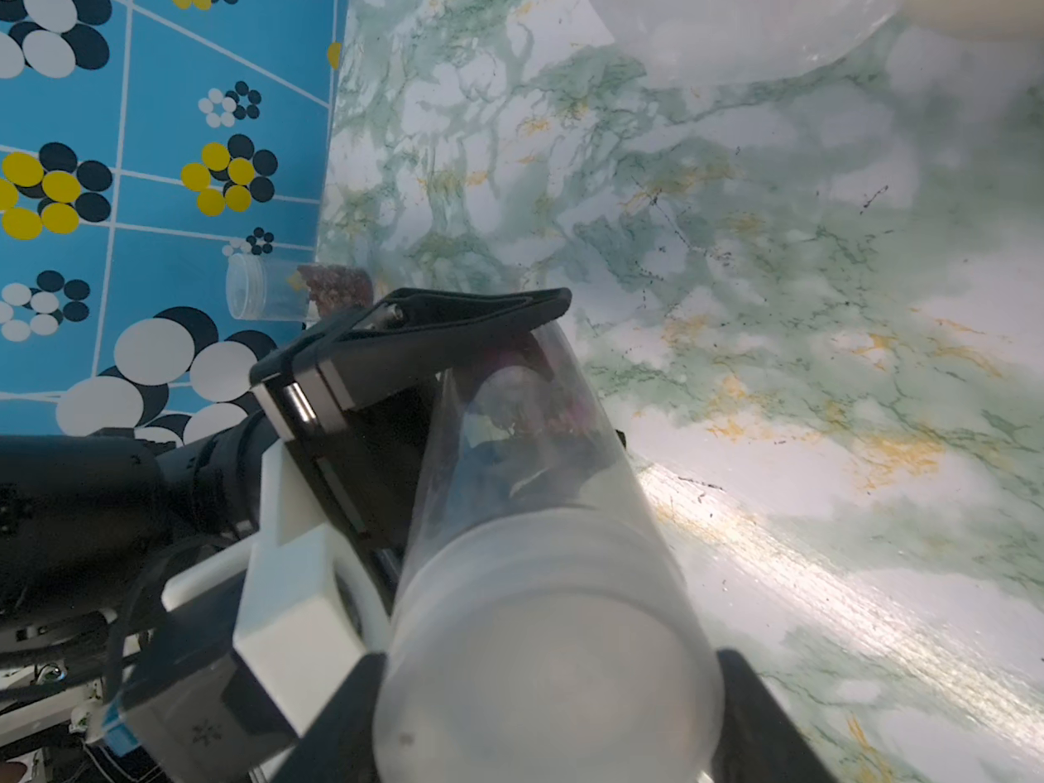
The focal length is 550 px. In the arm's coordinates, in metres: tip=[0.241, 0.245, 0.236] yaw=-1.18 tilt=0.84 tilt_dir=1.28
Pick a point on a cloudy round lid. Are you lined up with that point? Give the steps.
Cloudy round lid: at (529, 743)
Spot straight below the gripper: (531, 685)
Offset right in the image ≈ 0.009 m
Offset up in the image ≈ 0.000 m
Image right, in the arm's axes = (cos(yaw), sin(yaw)) = (cos(-1.18), sin(-1.18)) = (0.381, -0.925)
Image up, in the arm's axes = (-sin(yaw), cos(yaw)) = (0.925, 0.381)
Move = offset right · image right + offset up · image up = 0.009 · (0.381, -0.925) + 0.000 · (0.925, 0.381) = (0.003, -0.008) m
Target = tip + move = (0.241, 0.245) + (0.003, -0.008) = (0.244, 0.237) m
Distance to move = √(0.003² + (-0.008)²) = 0.009 m
Lined up (within 0.02 m)? 0.009 < 0.02, so yes
